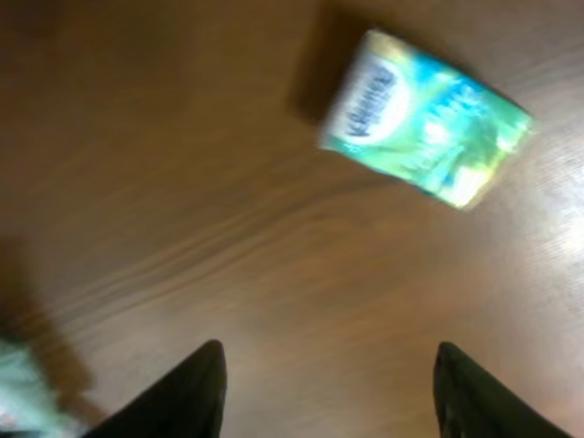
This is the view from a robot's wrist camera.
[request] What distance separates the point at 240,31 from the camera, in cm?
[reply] 17.8
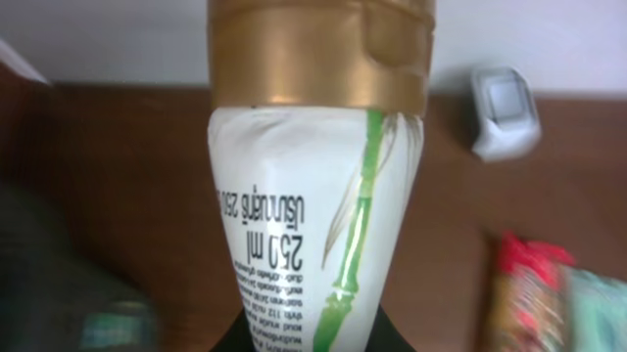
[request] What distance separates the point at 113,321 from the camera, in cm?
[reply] 41.0
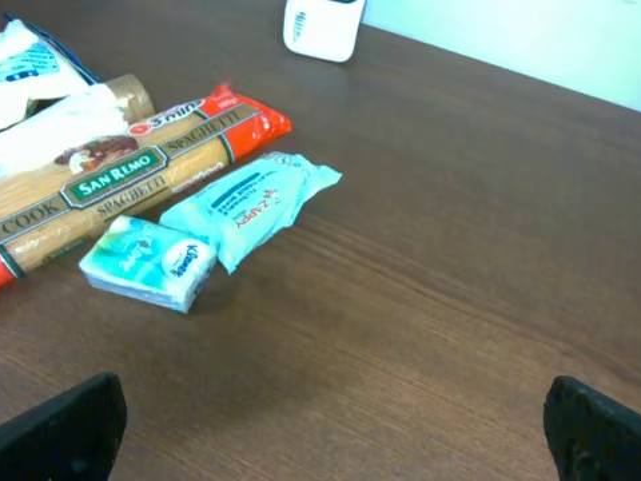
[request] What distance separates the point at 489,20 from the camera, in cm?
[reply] 56.9
